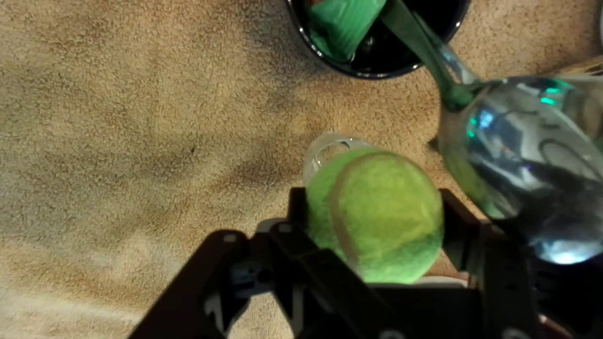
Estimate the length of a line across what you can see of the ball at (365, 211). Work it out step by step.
True size ≈ 6.0 cm
Opposite edges: (305, 189), (442, 240)
Size in the image = √((442 − 305)² + (240 − 189)²) = 146 px
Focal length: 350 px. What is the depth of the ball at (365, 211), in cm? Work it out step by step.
Distance = focal length × true size ÷ size in the image = 350 × 6.0 ÷ 146 = 14.4 cm
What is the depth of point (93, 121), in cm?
24.6
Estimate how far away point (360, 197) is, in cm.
13.8
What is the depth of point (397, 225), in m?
0.134
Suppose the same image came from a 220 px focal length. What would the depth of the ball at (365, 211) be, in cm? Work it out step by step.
Distance = focal length × true size ÷ size in the image = 220 × 6.0 ÷ 146 = 9.0 cm
